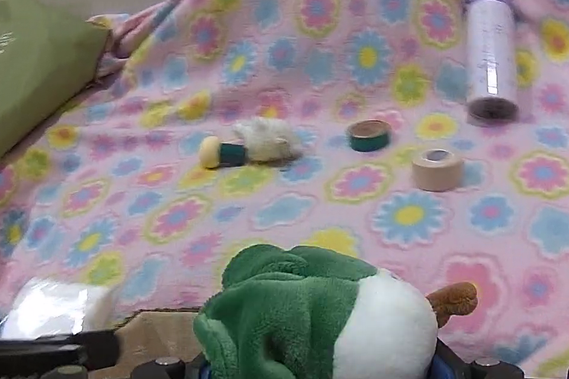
### If you scatter-plot the objects' pixel coordinates on matplotlib's default y-up axes without inverting them, which of the beige tape roll or the rigid lilac bottle at (490, 25) is plotted lower?
the rigid lilac bottle

### Where, right or left, would the beige tape roll be in a left-right mirrored copy of the picture?
left

### If the screen darkens row by row starting at the top, which of the beige tape roll or the rigid lilac bottle at (490, 25) goes dark first?
the rigid lilac bottle

